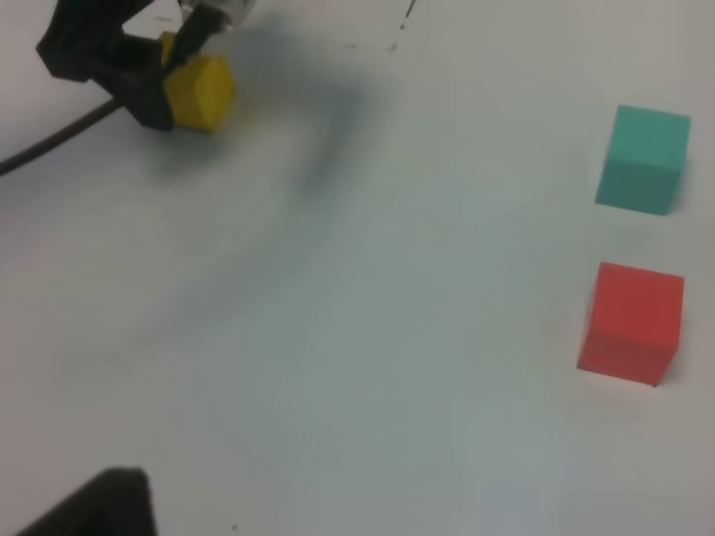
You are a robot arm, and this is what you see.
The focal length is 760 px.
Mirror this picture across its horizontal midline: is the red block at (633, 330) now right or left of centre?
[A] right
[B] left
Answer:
[A] right
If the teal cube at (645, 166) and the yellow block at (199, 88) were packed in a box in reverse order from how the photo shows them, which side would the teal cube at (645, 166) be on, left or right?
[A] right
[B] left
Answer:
[B] left
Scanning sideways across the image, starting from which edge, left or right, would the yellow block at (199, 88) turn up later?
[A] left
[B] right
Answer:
[B] right
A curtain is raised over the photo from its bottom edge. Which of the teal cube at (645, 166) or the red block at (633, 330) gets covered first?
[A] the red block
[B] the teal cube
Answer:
[A] the red block
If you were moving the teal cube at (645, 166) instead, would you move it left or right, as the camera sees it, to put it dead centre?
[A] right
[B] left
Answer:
[B] left
